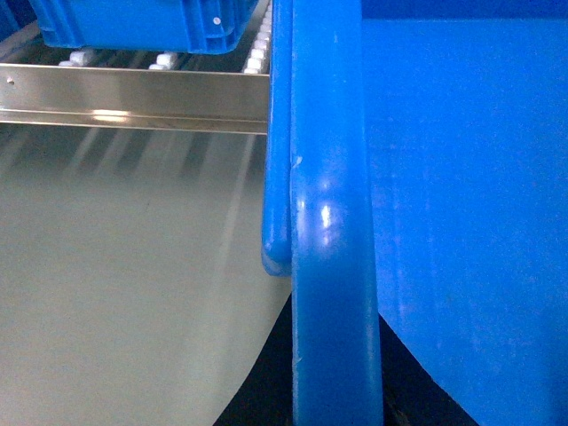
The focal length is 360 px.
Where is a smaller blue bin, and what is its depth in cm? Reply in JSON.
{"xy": [176, 26], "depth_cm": 56.8}
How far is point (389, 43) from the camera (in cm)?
26.2
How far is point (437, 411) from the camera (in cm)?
6.2
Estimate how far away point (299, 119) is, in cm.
7.3
